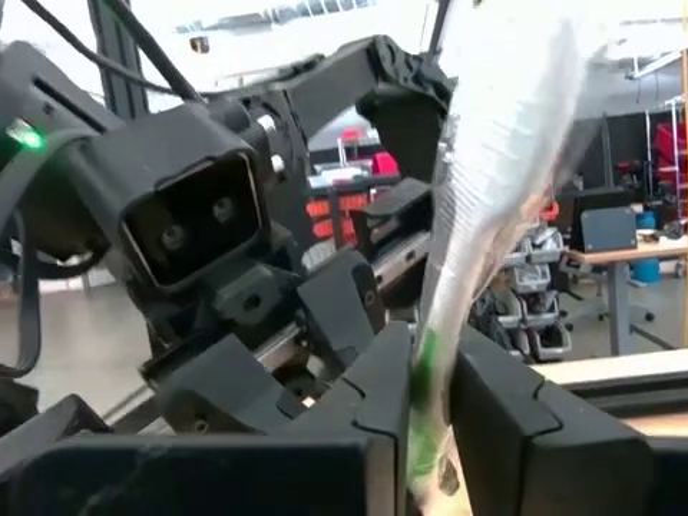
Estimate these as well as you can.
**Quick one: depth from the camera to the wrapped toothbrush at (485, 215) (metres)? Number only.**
0.068

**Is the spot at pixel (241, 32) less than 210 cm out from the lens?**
No

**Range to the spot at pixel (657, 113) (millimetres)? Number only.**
4063

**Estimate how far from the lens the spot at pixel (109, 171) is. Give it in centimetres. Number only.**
14.6

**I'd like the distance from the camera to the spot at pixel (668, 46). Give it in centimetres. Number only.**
404.7

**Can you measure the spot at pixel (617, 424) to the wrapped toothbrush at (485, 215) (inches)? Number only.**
1.3

